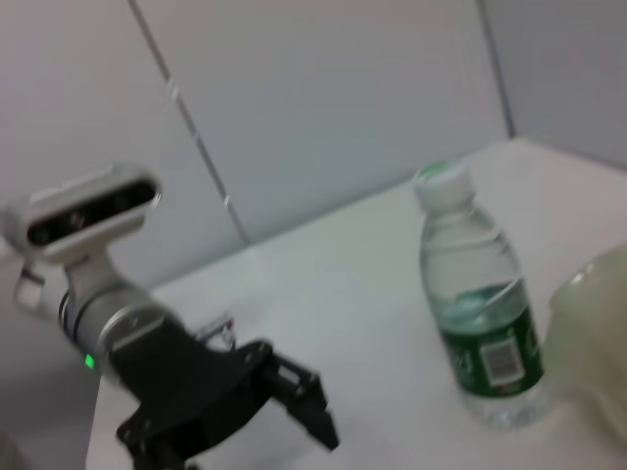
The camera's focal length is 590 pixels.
Point <206, 195> and the bottle at <480, 305>: which of them is farther from the lens?
A) point <206, 195>
B) the bottle at <480, 305>
=> A
How far back from the lens is point <343, 264>?
A) 985mm
B) 674mm
=> B
nearer the camera? point <246, 150> or point <121, 396>
A) point <246, 150>
B) point <121, 396>
=> B
Is point <407, 132> farther from the camera than point <59, 23>, or is it the other way around?
A) point <407, 132>
B) point <59, 23>
=> A
Compute the depth of point <519, 408> in camera coordinates.
A) 238mm
B) 597mm
C) 377mm
D) 150mm
=> C
